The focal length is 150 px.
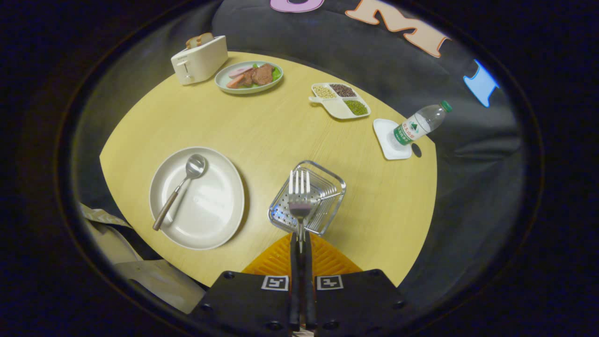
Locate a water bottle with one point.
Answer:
[419, 123]

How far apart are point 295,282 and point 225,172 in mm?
253

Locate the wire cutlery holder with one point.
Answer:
(328, 187)

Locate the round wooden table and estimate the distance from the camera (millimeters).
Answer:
(262, 131), 320 millimeters

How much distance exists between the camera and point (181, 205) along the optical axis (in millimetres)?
229

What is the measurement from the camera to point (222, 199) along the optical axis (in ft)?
0.829

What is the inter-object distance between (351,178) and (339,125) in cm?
15.8

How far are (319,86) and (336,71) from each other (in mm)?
191

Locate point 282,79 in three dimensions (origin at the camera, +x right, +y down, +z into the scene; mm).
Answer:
(-60, -336, 385)

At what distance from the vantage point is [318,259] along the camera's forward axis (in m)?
0.092

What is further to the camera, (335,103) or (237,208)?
(335,103)

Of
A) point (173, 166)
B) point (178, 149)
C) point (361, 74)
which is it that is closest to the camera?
point (173, 166)

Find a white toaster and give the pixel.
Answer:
(199, 60)

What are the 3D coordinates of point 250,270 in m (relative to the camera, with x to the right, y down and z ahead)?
(-0.033, 0.070, 0.075)

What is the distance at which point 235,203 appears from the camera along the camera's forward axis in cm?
25.1

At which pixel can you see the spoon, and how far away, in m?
(195, 165), 0.250 m

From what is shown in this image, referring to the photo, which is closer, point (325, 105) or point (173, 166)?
point (173, 166)

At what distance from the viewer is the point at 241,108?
0.329 metres

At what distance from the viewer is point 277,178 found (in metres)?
0.294

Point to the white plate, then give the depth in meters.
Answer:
(220, 210), 0.246 meters

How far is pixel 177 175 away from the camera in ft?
0.784

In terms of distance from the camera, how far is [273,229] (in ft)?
0.860

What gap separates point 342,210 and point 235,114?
353 millimetres
